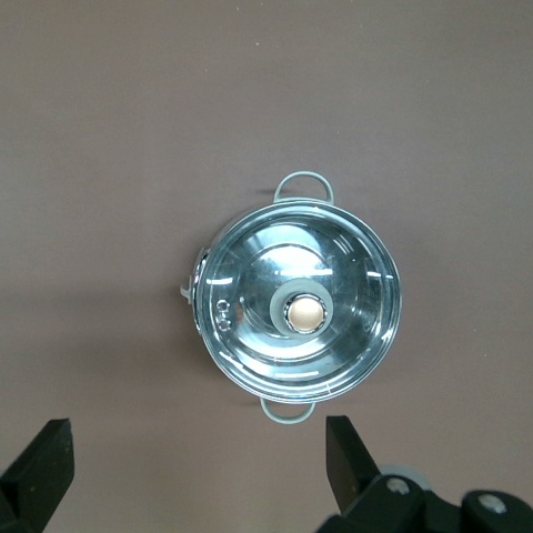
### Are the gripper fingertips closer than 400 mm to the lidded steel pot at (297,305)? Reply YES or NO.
YES.

